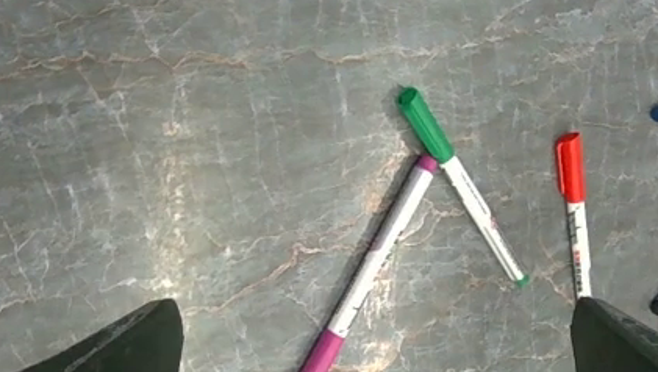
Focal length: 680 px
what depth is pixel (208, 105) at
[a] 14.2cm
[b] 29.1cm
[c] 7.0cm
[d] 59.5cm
b

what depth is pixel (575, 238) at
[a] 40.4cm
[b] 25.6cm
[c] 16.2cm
a

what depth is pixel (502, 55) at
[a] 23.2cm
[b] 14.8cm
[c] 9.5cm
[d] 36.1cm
d

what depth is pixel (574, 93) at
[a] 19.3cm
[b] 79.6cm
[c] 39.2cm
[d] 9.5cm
c

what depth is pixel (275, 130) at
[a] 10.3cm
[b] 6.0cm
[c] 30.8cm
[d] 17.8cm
c

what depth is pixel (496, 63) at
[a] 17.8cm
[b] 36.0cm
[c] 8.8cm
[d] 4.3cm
b

